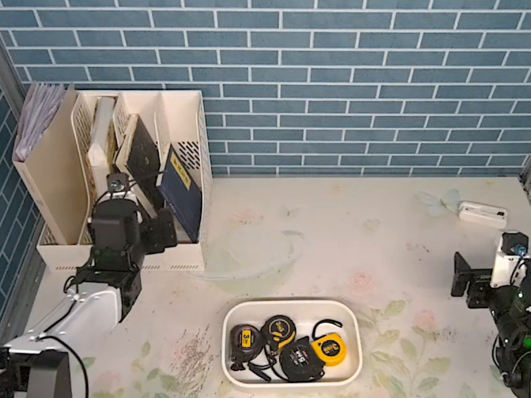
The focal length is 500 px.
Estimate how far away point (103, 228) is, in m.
0.69
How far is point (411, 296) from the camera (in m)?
1.03
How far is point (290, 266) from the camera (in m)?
1.07
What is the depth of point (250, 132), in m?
1.17
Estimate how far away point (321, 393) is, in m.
0.90
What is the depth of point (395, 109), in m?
1.12
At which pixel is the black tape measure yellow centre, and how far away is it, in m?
(278, 332), 0.933 m
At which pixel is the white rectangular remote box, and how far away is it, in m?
(497, 217), 1.141 m
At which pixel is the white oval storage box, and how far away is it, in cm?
(266, 342), 92.5 cm
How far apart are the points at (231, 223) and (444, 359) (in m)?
0.53
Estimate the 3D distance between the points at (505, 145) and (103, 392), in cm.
104.1
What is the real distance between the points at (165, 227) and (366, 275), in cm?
44.3
